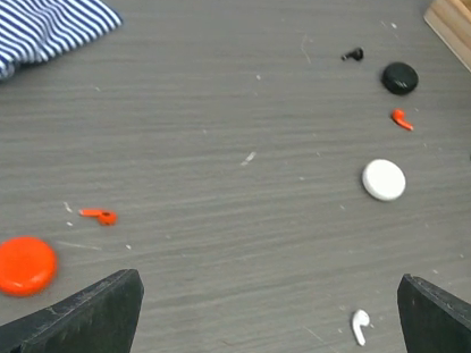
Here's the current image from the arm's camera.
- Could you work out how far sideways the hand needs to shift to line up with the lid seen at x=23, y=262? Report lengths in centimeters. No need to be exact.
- Left 20 centimeters.
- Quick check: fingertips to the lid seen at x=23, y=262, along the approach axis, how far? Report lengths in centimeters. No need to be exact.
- 12 centimeters.
